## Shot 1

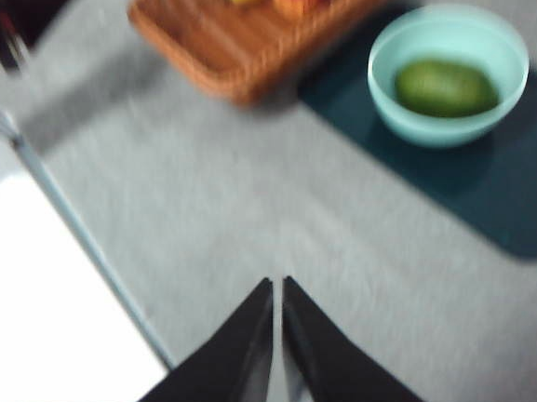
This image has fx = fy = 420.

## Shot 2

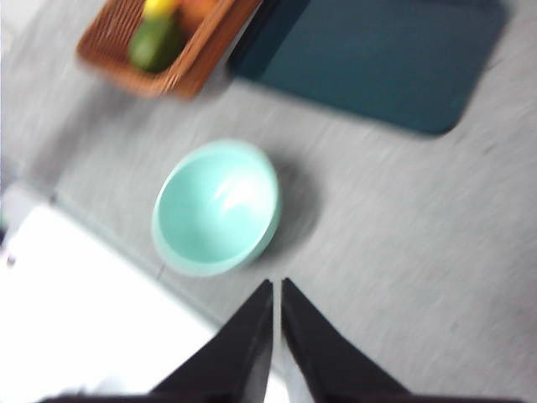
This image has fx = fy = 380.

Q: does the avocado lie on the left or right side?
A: left
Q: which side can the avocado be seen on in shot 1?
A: right
